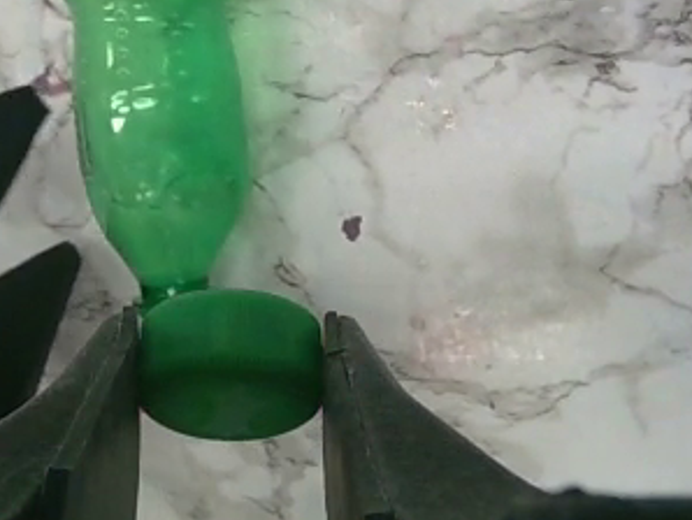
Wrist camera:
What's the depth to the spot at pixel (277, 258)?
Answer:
Roughly 35.5 cm.
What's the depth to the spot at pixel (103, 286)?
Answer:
Roughly 38.8 cm.
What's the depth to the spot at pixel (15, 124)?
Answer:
Roughly 28.6 cm.
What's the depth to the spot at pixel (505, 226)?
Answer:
Roughly 31.9 cm.
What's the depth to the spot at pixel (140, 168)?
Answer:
Roughly 29.6 cm.
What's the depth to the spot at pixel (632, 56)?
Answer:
Roughly 29.4 cm.
